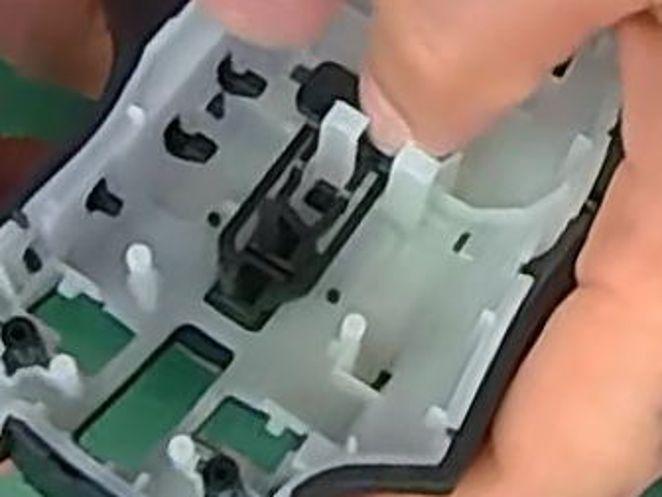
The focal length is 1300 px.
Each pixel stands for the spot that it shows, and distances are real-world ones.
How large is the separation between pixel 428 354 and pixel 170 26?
0.060m

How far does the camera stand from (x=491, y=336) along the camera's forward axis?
171 mm

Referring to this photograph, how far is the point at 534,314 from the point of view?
0.171 meters

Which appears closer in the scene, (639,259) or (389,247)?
(639,259)

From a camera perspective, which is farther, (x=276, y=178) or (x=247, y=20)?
(x=276, y=178)

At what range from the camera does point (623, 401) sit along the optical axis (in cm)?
16.0

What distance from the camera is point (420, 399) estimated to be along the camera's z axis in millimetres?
183

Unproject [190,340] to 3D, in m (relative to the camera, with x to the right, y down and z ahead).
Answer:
(-0.021, 0.014, 0.198)

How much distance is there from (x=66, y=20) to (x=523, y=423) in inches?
4.20

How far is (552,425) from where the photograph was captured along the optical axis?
163 mm

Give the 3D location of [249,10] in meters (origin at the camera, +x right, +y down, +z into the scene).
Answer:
(-0.011, -0.033, 0.180)

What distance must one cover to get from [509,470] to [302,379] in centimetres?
3.8

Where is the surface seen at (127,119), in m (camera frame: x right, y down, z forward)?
(-0.028, -0.018, 0.180)

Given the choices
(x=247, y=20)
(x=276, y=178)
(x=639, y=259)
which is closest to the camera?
(x=639, y=259)

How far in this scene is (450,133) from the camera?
18.3 centimetres

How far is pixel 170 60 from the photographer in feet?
0.606

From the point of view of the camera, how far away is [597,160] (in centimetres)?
18.1

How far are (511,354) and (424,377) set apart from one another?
0.063 ft

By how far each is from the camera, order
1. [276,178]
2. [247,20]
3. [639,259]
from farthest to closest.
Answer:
[276,178]
[247,20]
[639,259]

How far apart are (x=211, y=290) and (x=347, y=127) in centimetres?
3.3

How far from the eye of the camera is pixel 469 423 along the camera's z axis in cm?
16.7

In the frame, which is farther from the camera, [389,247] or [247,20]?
[389,247]
